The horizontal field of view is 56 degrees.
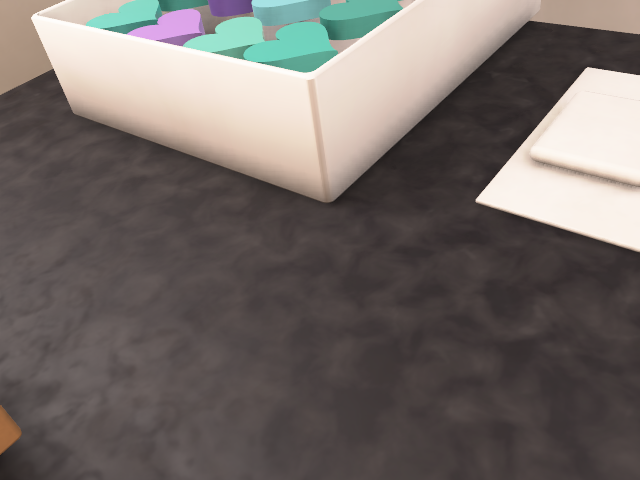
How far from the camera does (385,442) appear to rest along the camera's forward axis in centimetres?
45.6

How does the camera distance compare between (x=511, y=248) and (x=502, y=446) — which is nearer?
(x=502, y=446)

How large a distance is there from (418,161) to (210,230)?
0.27 metres

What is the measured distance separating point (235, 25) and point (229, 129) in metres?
0.17

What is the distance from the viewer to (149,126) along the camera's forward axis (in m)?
0.83

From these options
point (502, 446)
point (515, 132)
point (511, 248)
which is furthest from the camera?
point (515, 132)

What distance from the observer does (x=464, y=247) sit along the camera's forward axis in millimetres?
608

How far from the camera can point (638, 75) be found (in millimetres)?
811

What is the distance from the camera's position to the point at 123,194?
0.77m

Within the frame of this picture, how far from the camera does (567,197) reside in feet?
2.09

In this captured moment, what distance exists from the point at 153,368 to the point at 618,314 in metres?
0.41

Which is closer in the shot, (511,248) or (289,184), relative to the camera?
(511,248)

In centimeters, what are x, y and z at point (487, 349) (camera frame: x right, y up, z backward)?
(14.3, -9.3, -50.9)

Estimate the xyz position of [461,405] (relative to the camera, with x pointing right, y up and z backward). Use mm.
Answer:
(112, -131, -472)

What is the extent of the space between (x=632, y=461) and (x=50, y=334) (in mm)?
519

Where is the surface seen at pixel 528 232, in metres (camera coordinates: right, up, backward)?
(0.214, 0.008, -0.613)

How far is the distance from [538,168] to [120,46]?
534 millimetres

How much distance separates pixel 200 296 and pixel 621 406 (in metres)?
0.39

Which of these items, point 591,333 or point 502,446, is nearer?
point 502,446

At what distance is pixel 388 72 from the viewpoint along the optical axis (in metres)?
0.70

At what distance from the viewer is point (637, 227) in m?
0.59

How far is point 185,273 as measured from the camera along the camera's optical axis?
0.63 metres

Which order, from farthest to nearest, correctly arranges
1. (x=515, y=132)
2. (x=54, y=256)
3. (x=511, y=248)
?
(x=515, y=132) > (x=54, y=256) > (x=511, y=248)
